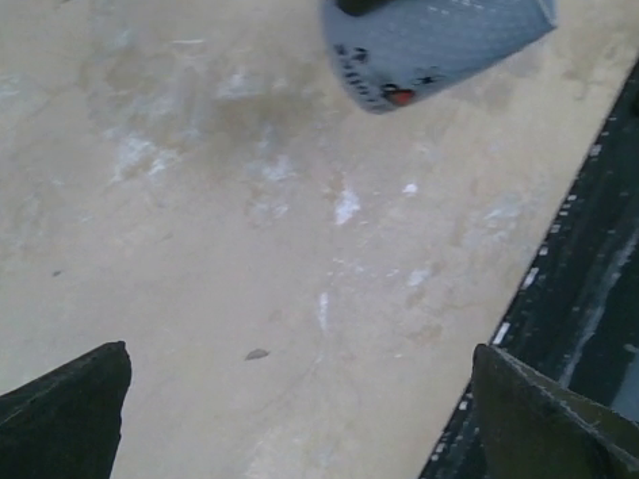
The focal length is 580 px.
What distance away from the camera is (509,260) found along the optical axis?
41.5 cm

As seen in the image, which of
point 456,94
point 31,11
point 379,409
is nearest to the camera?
point 31,11

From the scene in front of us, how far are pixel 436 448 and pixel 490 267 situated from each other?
13.2cm

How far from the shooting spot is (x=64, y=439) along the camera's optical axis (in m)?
0.109

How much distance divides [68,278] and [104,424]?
0.226m

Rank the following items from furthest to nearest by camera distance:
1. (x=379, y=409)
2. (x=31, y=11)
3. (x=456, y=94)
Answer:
1. (x=456, y=94)
2. (x=379, y=409)
3. (x=31, y=11)

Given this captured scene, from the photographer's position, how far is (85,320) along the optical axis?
1.098 feet

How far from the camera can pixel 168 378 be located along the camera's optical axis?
1.135ft

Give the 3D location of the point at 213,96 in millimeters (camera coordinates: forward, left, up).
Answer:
(361, 65, 87)

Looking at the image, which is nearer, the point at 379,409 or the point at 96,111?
the point at 96,111

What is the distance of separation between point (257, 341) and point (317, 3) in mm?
221

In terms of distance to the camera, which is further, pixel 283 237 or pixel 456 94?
pixel 456 94

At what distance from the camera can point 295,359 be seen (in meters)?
0.368

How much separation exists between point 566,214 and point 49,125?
352mm

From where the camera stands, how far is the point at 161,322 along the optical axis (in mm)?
346

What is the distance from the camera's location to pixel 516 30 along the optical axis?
0.210m

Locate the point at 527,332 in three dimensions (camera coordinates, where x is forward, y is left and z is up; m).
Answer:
(0.413, -0.150, -0.067)

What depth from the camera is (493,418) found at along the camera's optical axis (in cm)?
12.6

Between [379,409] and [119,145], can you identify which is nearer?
[119,145]

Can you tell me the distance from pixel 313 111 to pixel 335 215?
6.8cm

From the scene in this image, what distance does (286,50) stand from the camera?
1.233 ft

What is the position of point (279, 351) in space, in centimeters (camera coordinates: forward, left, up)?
(36.6, 2.5, -7.1)

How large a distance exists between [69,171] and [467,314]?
0.272 m
